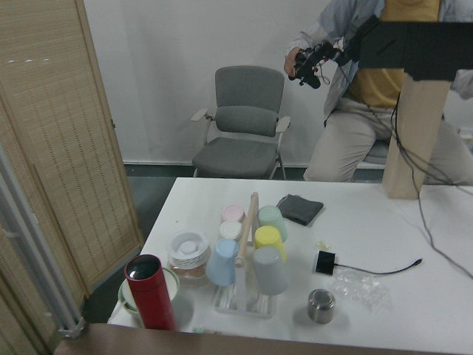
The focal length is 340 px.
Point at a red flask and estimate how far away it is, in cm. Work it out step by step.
Position in the image: (143, 270)
Edge pixels: (134, 298), (167, 290)
Size in the image = sqrt((167 - 134)^2 + (298 - 290)^2) = 34 px
Actual size: about 6.2 cm
Depth = focal length * actual size / size in the image = 340 * 6.2 / 34 = 62.0 cm
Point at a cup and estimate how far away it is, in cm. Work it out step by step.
Position in the image: (220, 265)
Edge pixels: (218, 285), (225, 239)
Size in the image = sqrt((225 - 218)^2 + (285 - 239)^2) = 47 px
Actual size: about 9.7 cm
Depth = focal length * actual size / size in the image = 340 * 9.7 / 47 = 70.2 cm
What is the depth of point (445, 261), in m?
0.875
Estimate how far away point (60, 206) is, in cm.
131.0
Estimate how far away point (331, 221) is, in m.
1.019
